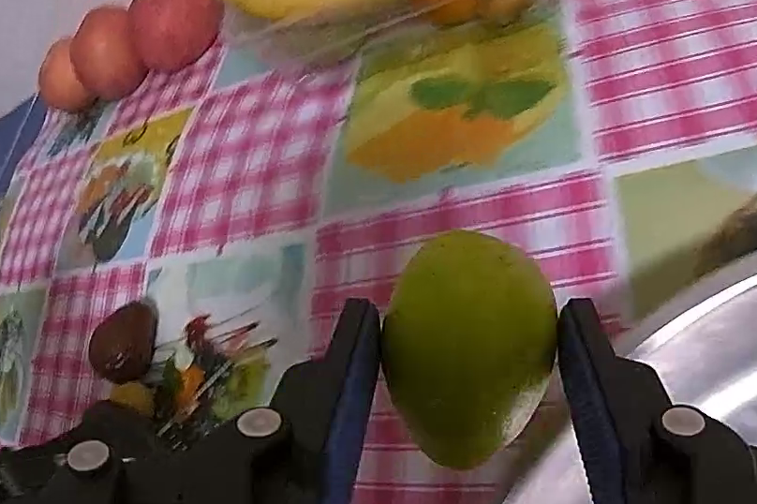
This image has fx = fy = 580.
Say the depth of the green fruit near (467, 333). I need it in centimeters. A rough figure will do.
11 cm
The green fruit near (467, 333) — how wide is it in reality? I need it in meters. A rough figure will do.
0.04 m
